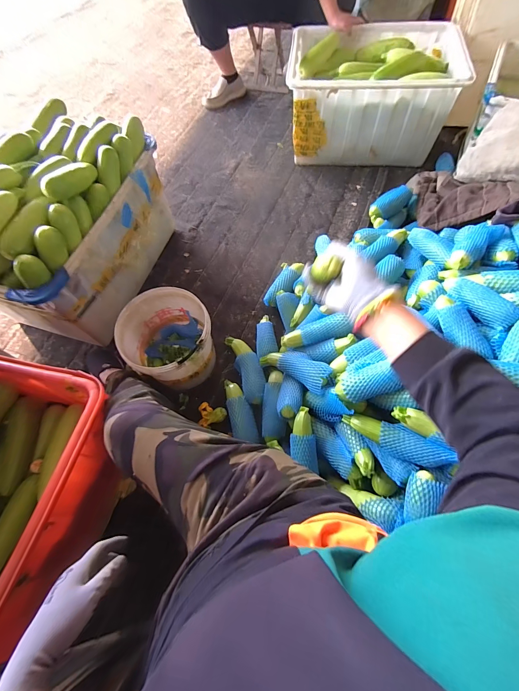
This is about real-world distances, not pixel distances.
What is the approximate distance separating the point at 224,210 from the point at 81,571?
132.0 centimetres

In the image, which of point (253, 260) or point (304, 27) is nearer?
point (253, 260)

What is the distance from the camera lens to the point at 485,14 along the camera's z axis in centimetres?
122.6

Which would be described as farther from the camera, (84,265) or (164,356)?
(164,356)

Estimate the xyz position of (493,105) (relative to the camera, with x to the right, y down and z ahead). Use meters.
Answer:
(0.824, -0.842, 1.061)

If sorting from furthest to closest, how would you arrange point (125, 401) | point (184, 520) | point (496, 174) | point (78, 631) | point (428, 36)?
point (428, 36), point (496, 174), point (125, 401), point (184, 520), point (78, 631)

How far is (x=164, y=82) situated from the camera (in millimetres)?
1866

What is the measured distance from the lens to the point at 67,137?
89.1cm

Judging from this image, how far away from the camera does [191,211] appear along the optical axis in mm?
1364

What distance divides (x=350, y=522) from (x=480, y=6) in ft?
6.341

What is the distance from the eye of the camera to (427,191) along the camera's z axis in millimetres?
1205

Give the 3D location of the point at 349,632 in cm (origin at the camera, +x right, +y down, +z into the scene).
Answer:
(5.2, 16.5, 17.3)

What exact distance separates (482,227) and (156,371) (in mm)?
1007

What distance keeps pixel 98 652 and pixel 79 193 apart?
1.006 metres

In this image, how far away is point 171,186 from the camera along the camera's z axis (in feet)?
4.730

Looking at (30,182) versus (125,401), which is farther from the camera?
(30,182)

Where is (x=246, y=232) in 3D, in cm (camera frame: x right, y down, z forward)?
(-5.4, -48.5, 130.3)

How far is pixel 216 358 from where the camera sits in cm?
105.0

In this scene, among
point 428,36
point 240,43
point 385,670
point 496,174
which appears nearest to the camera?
point 385,670

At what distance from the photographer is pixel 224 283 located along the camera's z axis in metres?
1.189

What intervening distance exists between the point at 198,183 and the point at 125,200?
0.617 meters

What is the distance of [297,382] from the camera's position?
0.881m

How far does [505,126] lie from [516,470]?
1.186 meters
